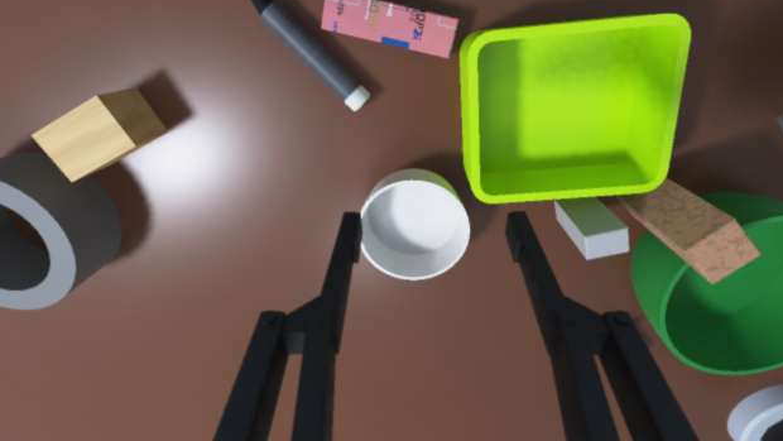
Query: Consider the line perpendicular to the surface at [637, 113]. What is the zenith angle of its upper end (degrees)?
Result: 89 degrees
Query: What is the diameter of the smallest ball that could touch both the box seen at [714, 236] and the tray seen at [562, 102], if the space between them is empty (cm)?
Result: 1.2 cm
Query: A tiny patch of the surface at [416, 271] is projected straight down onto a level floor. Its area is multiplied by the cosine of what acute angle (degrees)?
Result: 85 degrees
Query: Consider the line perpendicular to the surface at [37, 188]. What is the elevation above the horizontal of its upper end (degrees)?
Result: 0 degrees
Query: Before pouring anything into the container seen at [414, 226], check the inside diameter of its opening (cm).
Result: 7.7 cm
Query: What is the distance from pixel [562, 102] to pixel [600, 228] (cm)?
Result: 8.9 cm
